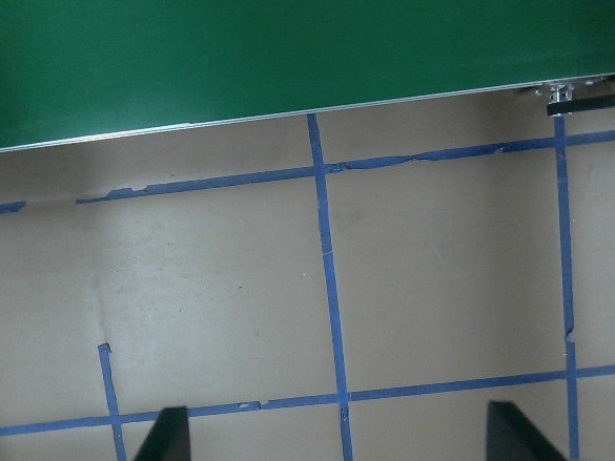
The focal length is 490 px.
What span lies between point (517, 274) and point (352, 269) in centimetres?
16.9

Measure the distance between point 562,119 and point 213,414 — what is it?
1.544 ft

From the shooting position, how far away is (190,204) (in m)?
0.495

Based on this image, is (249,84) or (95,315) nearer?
(249,84)

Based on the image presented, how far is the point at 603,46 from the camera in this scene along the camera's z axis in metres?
0.409

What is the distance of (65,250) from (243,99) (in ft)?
0.833

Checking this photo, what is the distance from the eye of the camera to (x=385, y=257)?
0.501 meters

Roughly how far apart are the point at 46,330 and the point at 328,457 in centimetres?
33.2

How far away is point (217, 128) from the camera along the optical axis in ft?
1.598

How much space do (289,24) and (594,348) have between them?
1.457ft

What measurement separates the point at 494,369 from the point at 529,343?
0.045 meters

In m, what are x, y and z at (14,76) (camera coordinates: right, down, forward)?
(-0.248, -0.131, 0.408)

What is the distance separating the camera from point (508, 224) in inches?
19.53

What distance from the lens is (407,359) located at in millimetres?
513

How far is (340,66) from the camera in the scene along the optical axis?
40.8 centimetres

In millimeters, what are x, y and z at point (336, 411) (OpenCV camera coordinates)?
(32, 194, 520)

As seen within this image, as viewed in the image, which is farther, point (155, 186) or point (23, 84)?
point (155, 186)

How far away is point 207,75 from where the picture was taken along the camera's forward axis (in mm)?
409

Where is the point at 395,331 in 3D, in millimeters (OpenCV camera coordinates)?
(92, 106, 509)

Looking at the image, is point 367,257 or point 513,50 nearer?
point 513,50

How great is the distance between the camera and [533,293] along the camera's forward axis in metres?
0.504
